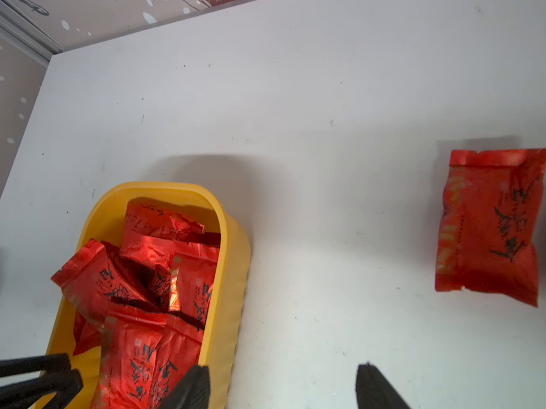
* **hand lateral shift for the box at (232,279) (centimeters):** left by 3.8
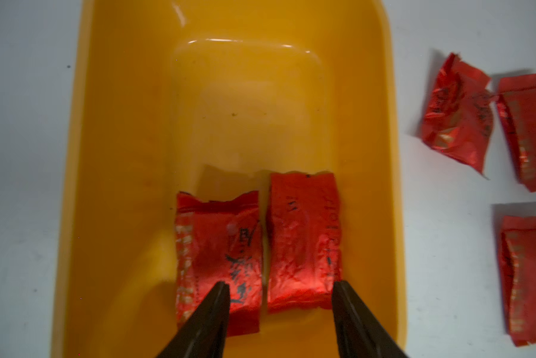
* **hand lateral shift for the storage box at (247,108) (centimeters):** left by 2.9
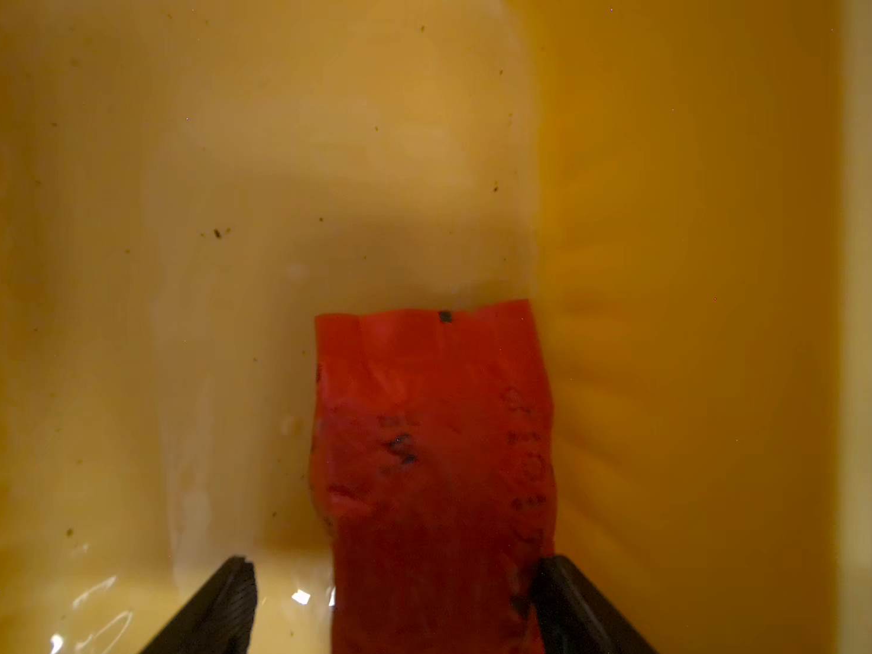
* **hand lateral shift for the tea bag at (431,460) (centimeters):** right by 0.7
